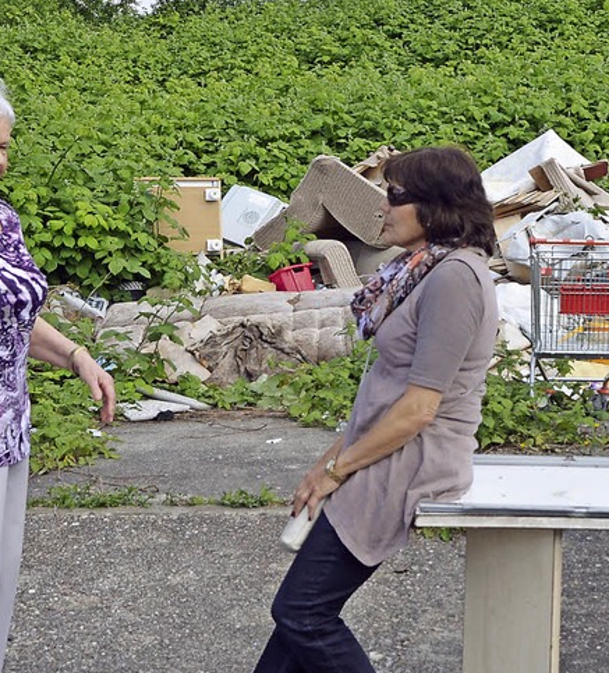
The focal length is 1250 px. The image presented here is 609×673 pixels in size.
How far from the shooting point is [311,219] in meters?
10.9

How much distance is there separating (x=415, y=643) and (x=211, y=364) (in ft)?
15.2

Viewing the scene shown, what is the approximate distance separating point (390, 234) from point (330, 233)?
7951 mm

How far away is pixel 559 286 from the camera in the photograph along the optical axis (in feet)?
26.8

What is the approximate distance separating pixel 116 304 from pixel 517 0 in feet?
42.7

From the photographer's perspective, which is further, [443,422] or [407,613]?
[407,613]

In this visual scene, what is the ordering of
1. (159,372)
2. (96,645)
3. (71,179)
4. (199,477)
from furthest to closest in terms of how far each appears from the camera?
1. (71,179)
2. (159,372)
3. (199,477)
4. (96,645)

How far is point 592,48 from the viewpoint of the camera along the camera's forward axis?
18.4 meters

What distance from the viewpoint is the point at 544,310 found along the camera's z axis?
848cm

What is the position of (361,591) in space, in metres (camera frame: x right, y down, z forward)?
(0.23, 1.02, 4.99)

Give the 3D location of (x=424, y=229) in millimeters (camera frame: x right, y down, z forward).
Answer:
(304, -272, 3181)

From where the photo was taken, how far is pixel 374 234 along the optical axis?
35.0 ft

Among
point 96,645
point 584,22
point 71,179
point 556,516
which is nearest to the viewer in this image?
point 556,516

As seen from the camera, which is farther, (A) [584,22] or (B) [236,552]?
(A) [584,22]

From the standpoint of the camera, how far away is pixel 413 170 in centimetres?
315

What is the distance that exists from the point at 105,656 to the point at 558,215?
23.4 ft

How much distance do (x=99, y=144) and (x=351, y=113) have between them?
352 cm

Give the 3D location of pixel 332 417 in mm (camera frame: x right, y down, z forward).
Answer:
(174, 504, 7812)

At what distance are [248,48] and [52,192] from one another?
9.33 metres

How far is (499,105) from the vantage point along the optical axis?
1376 cm

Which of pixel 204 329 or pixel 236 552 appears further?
pixel 204 329

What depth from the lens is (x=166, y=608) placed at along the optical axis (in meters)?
4.89

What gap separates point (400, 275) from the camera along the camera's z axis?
3.19 metres
